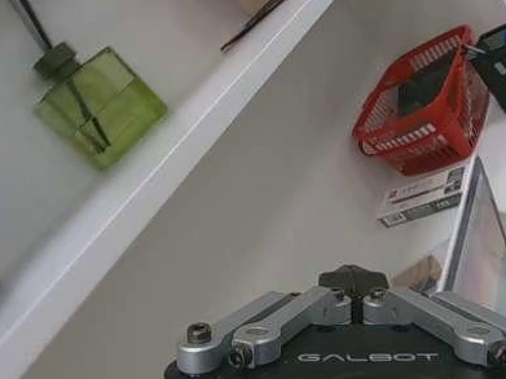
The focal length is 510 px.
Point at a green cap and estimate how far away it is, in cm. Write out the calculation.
Location: (57, 65)
Edges: (43, 78), (72, 49)
Size in the image = sqrt((72 - 43)^2 + (78 - 49)^2) = 41 px
True size ≈ 3.9 cm
Distance = focal length * true size / size in the image = 510 * 3.9 / 41 = 48.5 cm
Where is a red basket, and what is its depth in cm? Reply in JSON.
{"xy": [419, 142], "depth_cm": 72.5}
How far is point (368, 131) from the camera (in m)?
0.757
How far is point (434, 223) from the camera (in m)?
0.696
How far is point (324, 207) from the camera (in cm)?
73.5
